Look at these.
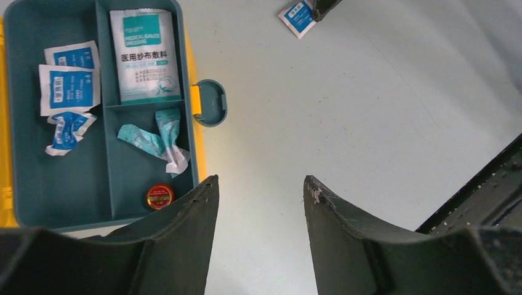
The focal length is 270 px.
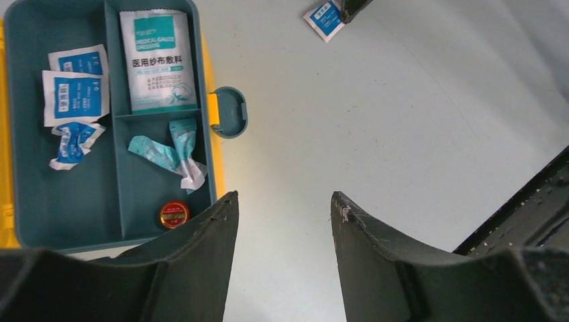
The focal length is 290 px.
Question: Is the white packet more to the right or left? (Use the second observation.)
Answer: Left.

